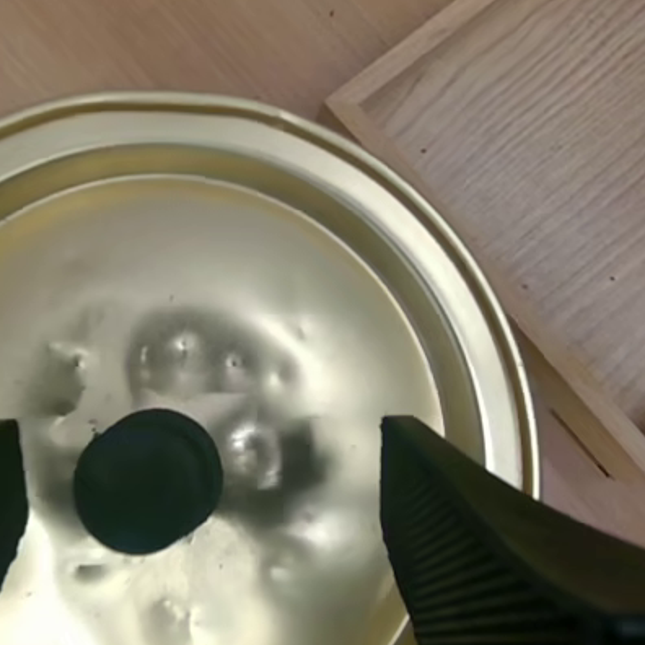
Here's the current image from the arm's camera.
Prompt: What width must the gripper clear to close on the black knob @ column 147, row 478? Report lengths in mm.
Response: 30 mm

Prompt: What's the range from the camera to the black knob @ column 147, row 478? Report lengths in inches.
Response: 4.5 in

